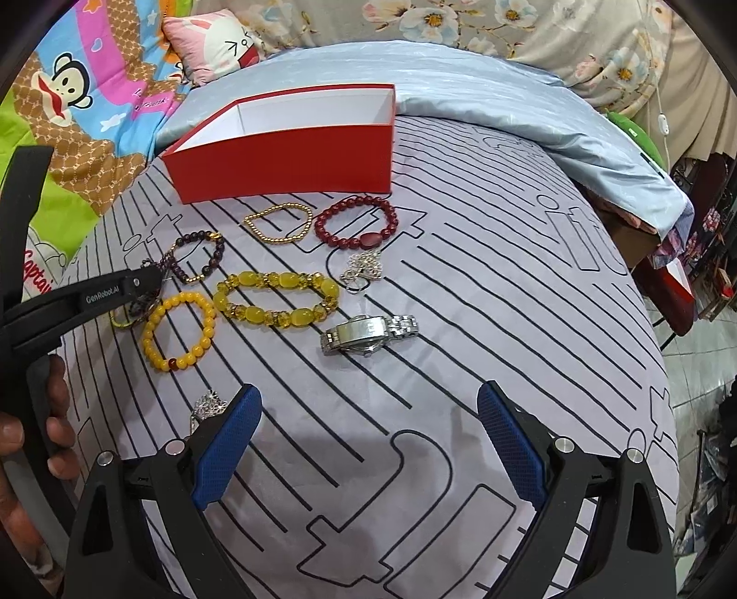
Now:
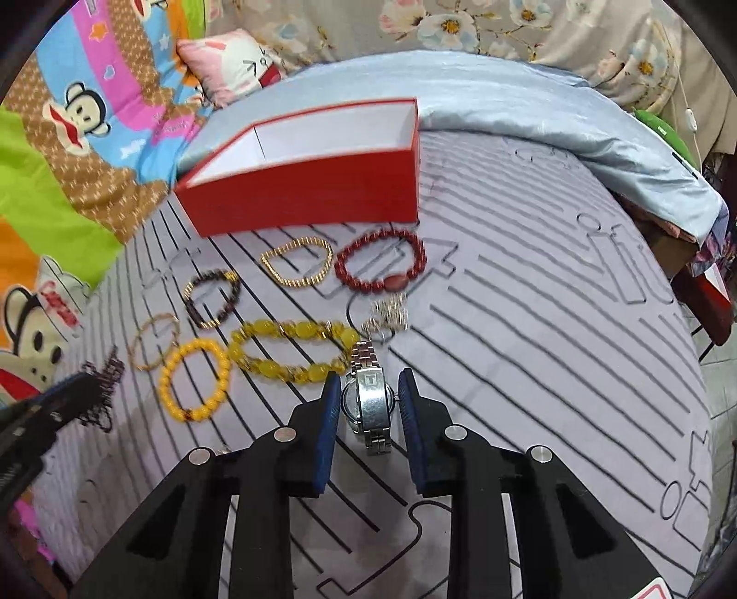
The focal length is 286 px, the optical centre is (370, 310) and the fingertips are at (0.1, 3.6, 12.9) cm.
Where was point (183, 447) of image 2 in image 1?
[165, 397]
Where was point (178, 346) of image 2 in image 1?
[161, 302]
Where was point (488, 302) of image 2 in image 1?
[454, 259]
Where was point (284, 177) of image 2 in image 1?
[266, 147]
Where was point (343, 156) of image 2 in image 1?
[324, 131]
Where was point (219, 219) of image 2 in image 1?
[203, 186]
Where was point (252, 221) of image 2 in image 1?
[234, 188]
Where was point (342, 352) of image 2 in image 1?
[322, 299]
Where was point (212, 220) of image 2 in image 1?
[195, 186]
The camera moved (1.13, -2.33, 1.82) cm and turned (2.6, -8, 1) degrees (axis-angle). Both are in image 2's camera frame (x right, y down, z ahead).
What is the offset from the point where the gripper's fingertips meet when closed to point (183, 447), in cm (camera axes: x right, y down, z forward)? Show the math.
In image 1: (165, 397)
Lens distortion: too large to triangulate
Depth by eye ≈ 13.8 cm
Right of the camera ≈ -11.9 cm
Down from the camera ≈ 8.8 cm
Offset = (right, down, depth) - fingertips = (-11.9, 8.8, 13.8) - (0.1, 3.6, 12.9) = (-12.0, 5.2, 0.9) cm
Between the fingers? no
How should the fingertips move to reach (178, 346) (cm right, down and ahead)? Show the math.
In image 1: (161, 302)
Lens distortion: too large to triangulate
Depth by eye ≈ 18.5 cm
Right of the camera ≈ -15.0 cm
Down from the camera ≈ 2.9 cm
Offset = (right, down, depth) - fingertips = (-15.0, 2.9, 18.5) - (0.1, 3.6, 12.9) = (-15.1, -0.7, 5.6) cm
Between the fingers? no
